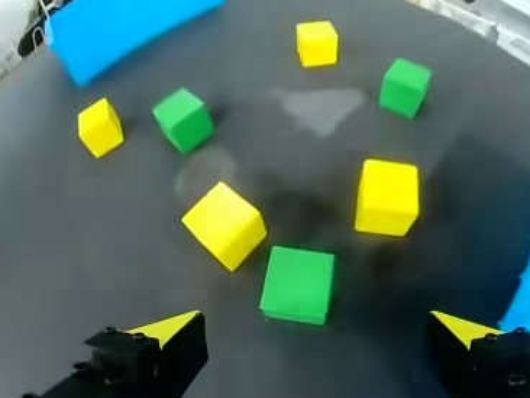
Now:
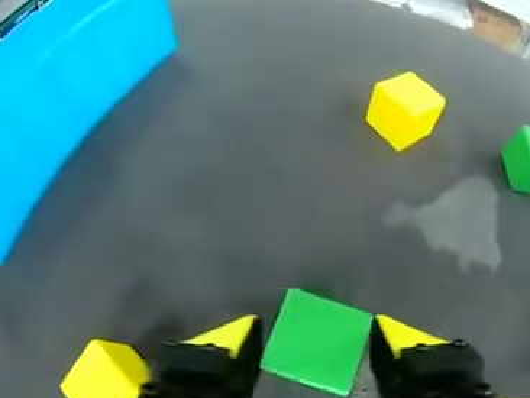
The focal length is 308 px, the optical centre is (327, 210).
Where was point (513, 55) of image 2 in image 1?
[487, 45]
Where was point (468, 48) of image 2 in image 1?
[434, 30]
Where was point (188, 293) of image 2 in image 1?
[152, 107]
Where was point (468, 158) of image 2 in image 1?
[348, 82]
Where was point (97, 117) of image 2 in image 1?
[159, 33]
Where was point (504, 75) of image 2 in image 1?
[454, 52]
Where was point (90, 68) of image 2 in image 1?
[160, 5]
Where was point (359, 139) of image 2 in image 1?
[279, 61]
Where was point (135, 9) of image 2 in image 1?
out of view
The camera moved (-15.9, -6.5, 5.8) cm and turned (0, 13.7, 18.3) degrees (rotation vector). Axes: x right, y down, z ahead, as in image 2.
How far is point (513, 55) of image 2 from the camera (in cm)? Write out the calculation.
Same point in image 1: (487, 45)
Lens distortion: too large to triangulate
Depth by eye ~ 26.2 cm
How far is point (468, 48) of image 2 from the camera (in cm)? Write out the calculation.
Same point in image 1: (434, 30)
Lens distortion: too large to triangulate
Depth by eye ~ 24.9 cm
